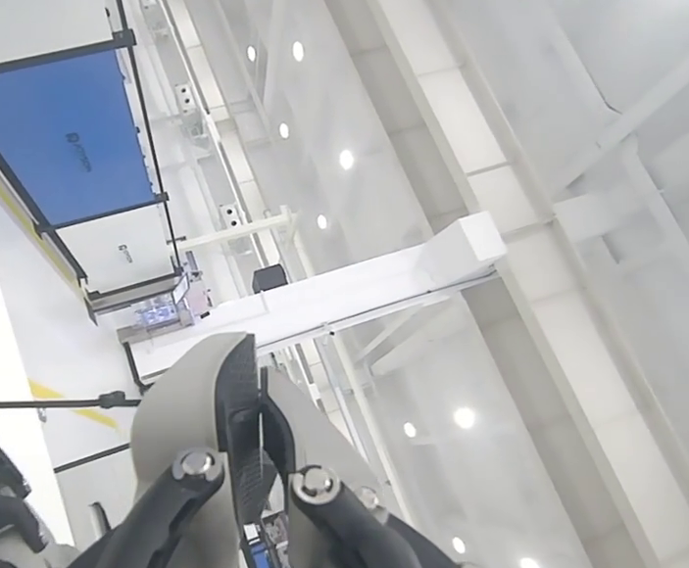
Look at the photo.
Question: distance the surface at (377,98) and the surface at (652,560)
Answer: 406 cm.

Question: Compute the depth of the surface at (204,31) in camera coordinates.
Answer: 550 cm.

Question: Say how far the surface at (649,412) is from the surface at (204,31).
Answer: 581 cm.

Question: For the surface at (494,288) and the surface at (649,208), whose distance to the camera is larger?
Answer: The surface at (494,288).

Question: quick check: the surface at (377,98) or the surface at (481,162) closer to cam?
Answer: The surface at (481,162).

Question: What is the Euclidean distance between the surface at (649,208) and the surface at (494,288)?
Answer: 101 cm.

